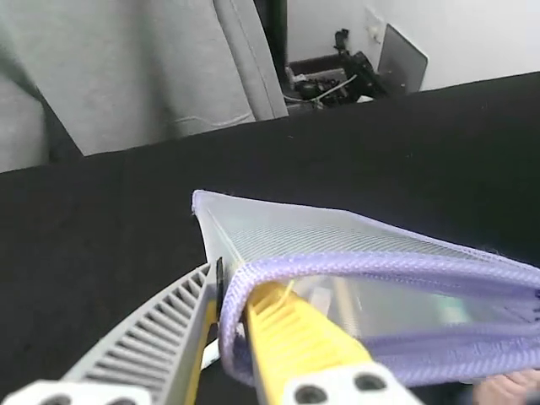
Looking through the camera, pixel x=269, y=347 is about 9.4 centimeters away.
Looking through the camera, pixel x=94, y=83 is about 53.4 centimeters away.
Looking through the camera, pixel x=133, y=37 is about 51.8 centimeters away.
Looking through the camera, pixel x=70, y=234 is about 39.5 centimeters away.
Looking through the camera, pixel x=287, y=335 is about 9.7 centimeters away.
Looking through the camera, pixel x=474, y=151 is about 40.7 centimeters away.
